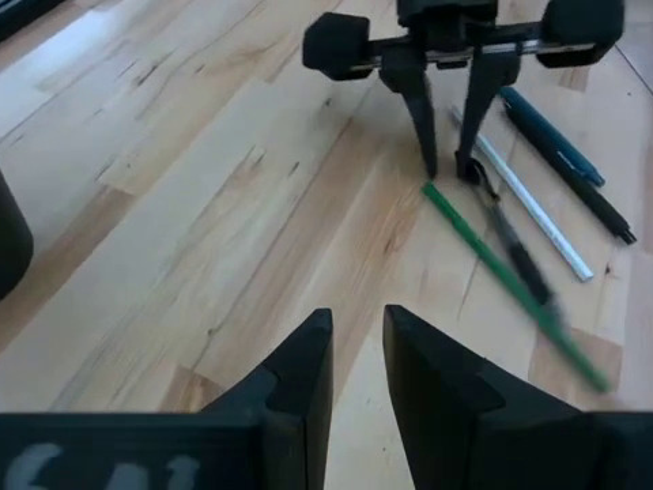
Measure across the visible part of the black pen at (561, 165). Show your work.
True span ≈ 14.3 cm
Edge pixels: (504, 104), (633, 242)
Span in the image = sqrt((633 - 504)^2 + (242 - 104)^2) = 189 px
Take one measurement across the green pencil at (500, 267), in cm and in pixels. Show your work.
True span ≈ 16.2 cm
Edge pixels: (429, 183), (605, 390)
Span in the image = sqrt((605 - 429)^2 + (390 - 183)^2) = 272 px
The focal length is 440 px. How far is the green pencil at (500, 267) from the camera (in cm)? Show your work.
Depth = focal length * true span / span in the image = 440 * 16.2 / 272 = 26.2 cm
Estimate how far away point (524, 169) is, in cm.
32.3
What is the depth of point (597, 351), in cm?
24.7
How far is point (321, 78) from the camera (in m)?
0.377
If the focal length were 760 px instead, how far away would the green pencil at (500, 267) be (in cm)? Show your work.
Depth = focal length * true span / span in the image = 760 * 16.2 / 272 = 45.3 cm
